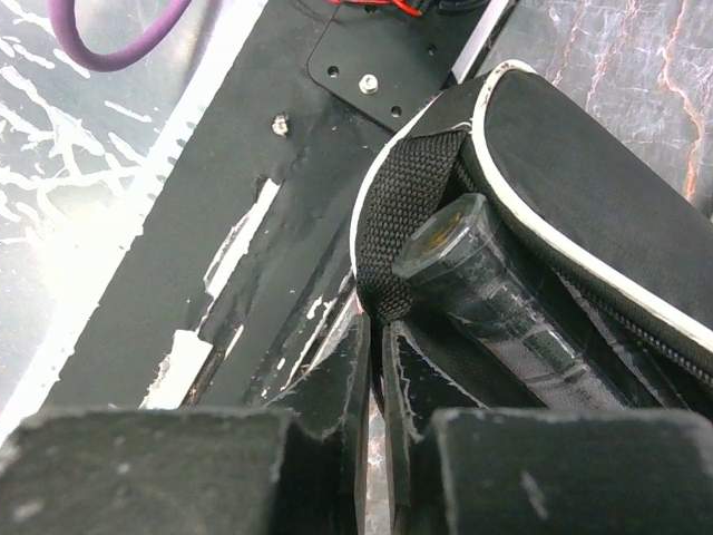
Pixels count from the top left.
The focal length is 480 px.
(1) Estimate the camera's range to pixel 498,191.
Solution: Roughly 11.3 cm
(2) Less than 20 cm from the camera: is that where pixel 232,253 is?
Solution: Nope
(3) the depth at pixel 375,280?
Solution: Roughly 13.3 cm
